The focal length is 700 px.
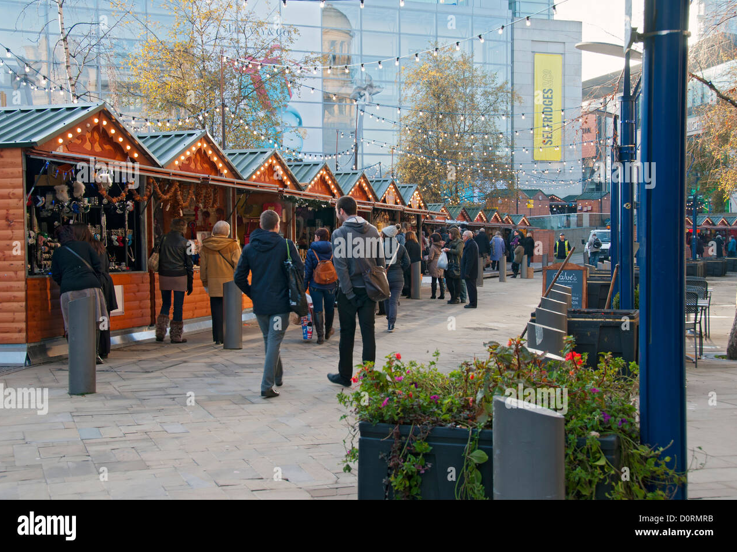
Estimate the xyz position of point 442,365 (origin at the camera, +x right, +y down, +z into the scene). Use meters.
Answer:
(0.91, 1.11, 8.59)

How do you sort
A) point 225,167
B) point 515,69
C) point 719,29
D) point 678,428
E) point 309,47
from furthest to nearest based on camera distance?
1. point 515,69
2. point 309,47
3. point 225,167
4. point 719,29
5. point 678,428

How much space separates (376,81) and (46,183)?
40263mm

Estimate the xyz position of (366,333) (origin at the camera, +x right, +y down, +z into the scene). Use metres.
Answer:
(-0.02, 0.59, 7.10)

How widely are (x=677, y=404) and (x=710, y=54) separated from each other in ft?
28.6

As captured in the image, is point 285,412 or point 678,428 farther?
point 285,412

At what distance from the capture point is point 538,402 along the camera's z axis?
349 cm

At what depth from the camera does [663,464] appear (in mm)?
3247

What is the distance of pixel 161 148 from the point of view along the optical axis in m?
11.2

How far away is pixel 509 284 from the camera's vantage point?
25071 millimetres

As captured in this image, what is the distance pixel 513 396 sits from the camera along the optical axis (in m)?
3.49

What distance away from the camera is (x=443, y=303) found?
57.2ft

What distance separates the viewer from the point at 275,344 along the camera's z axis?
678 cm

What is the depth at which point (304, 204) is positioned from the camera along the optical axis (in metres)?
15.4

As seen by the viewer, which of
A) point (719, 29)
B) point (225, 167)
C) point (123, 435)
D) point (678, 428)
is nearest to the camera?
point (678, 428)

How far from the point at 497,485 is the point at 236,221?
1181 cm

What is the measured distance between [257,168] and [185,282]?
379cm

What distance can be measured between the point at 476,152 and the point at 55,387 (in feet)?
115

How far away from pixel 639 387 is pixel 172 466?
305 centimetres

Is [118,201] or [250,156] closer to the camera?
[118,201]

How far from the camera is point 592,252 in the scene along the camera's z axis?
104 feet

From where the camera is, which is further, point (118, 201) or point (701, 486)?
point (118, 201)

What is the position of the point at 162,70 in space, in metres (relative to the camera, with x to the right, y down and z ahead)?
(-7.09, -7.09, 23.92)
